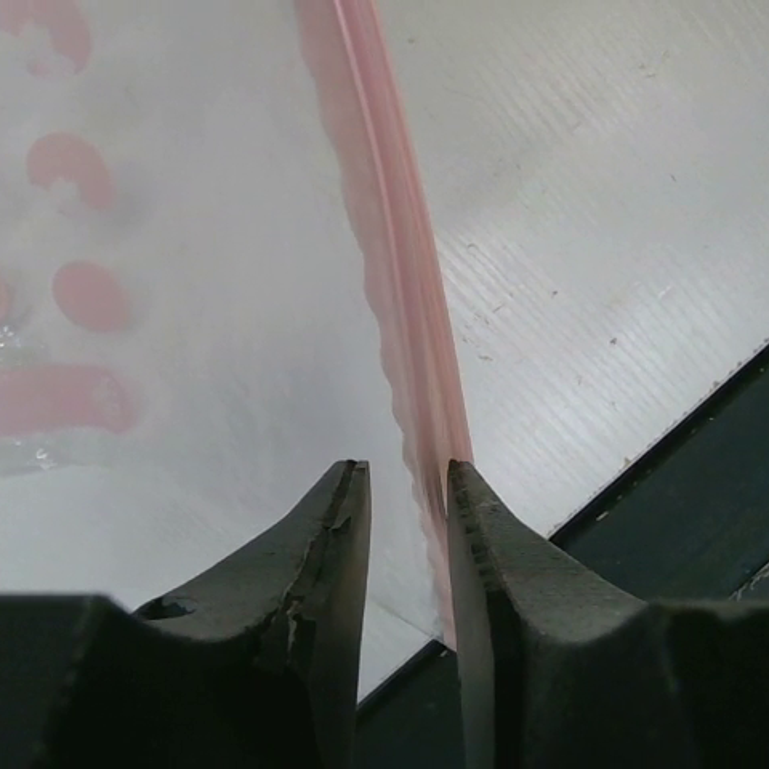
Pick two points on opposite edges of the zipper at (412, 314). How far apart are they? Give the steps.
Actual span ≈ 2.5 cm
Edge pixels: (379, 322), (446, 306)
Span in the image = √((446 − 379)² + (322 − 306)²) = 69 px
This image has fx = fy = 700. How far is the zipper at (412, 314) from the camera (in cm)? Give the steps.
Distance from the camera = focal length × actual span ÷ span in the image = 700 × 2.5 ÷ 69 = 25.4 cm
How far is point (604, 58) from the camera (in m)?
0.242
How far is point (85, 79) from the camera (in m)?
0.237
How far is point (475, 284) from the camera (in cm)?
25.1
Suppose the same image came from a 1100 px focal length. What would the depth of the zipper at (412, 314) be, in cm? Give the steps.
Distance from the camera = focal length × actual span ÷ span in the image = 1100 × 2.5 ÷ 69 = 39.9 cm
